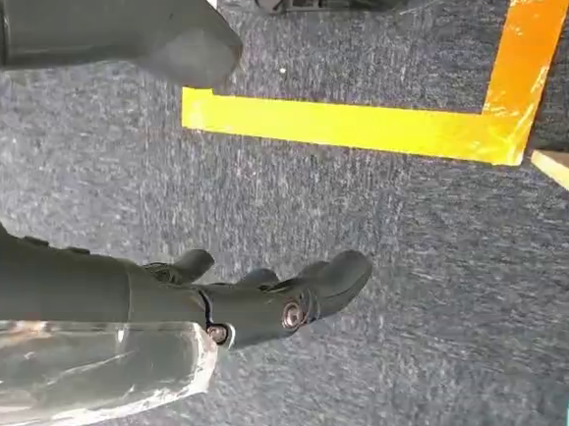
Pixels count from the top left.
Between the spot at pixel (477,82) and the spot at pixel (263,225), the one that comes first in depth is the spot at pixel (477,82).
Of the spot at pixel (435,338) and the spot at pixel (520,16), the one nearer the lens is the spot at pixel (520,16).
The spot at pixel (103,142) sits 88 cm from the camera.
